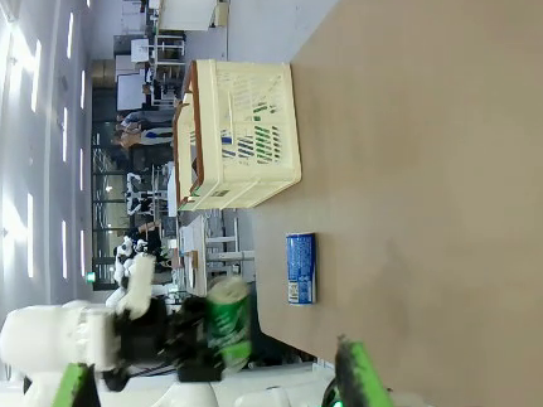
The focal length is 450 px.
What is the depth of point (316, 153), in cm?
80.5
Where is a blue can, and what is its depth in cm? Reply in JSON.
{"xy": [301, 245], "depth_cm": 81.2}
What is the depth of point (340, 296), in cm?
73.7
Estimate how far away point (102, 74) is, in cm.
517.7
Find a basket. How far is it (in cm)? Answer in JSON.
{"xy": [237, 151], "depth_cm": 84.8}
